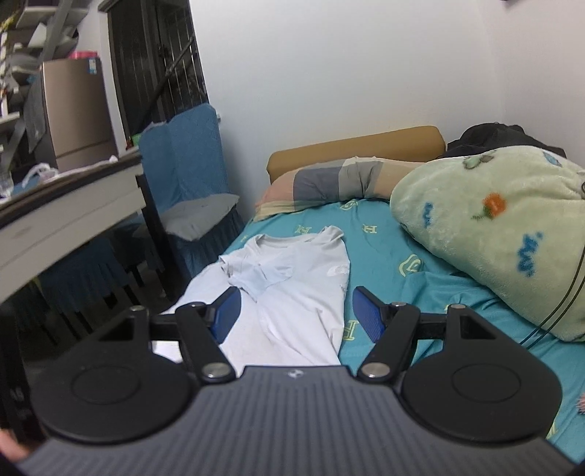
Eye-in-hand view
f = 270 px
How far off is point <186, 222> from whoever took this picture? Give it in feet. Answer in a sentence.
Point <186, 222> sits about 3.7 feet away.

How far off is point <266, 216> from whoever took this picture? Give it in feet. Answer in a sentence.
Point <266, 216> sits about 3.2 feet away.

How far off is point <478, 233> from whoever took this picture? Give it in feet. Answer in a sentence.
Point <478, 233> sits about 1.2 feet away.

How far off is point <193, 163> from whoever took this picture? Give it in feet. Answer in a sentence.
Point <193, 163> sits about 4.8 feet away.

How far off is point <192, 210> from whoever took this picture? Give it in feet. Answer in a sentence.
Point <192, 210> sits about 4.2 feet away.

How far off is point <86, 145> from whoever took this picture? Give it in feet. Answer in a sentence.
Point <86, 145> sits about 5.3 feet away.

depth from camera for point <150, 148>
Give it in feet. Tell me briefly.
Around 5.1 feet.

